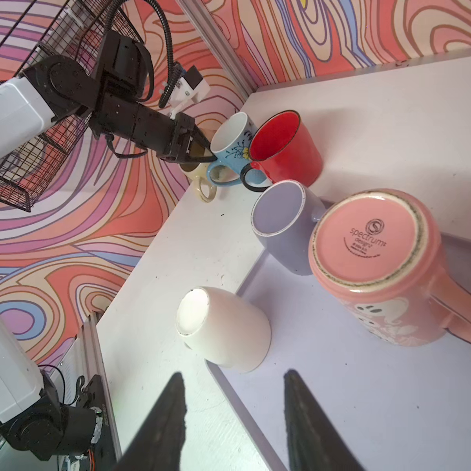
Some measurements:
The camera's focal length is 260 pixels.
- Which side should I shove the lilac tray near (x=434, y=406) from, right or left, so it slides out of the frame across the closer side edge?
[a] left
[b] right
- a
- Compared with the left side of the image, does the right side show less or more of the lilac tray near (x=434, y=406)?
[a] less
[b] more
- b
